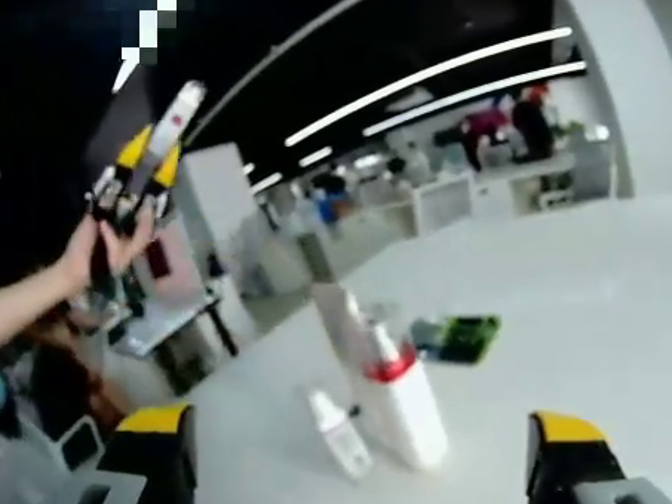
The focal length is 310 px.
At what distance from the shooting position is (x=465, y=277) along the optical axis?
0.638 meters

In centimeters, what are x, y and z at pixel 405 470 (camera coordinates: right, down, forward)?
(6.2, 20.8, 24.1)

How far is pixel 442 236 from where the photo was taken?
1056 millimetres

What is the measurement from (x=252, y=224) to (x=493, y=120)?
3984 mm

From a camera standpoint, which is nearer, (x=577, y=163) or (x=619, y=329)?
(x=619, y=329)

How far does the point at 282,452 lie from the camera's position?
32.6cm

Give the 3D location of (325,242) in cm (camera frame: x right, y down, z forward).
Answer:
(-10.5, -9.8, 320.1)

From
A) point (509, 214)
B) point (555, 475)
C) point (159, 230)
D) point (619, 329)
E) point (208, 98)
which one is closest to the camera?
point (555, 475)

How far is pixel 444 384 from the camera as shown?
34.6 centimetres

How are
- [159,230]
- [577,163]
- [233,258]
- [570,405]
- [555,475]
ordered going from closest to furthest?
[555,475]
[570,405]
[159,230]
[577,163]
[233,258]

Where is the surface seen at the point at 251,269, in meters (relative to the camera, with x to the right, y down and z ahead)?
(-1.231, 0.239, 4.465)

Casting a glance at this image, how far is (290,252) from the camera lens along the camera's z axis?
3.896 m

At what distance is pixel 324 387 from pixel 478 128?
4.979 metres

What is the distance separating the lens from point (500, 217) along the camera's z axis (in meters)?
2.126

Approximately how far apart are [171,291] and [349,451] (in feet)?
2.614

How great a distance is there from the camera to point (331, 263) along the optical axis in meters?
3.262

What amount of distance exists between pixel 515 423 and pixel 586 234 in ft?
1.859

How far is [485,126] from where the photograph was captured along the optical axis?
426.3cm

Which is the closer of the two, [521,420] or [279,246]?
[521,420]

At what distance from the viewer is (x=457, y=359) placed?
1.243 ft

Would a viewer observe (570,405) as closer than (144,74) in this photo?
Yes

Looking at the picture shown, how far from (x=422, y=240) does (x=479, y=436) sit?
0.899 meters

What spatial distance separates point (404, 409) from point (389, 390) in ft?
0.075
